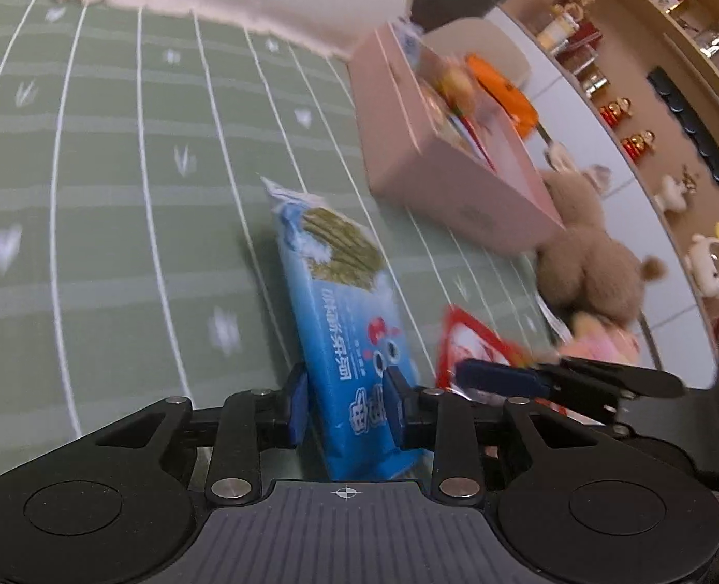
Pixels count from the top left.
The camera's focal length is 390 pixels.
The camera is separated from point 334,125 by 28.8 cm.
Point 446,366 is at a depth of 24.5 cm.
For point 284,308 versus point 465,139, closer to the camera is point 284,308.
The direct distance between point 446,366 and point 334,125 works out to 20.0 cm.
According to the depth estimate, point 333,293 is 15.4 cm from the camera.
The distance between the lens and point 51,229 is 12.5 cm.
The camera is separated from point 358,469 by 13.6 cm.
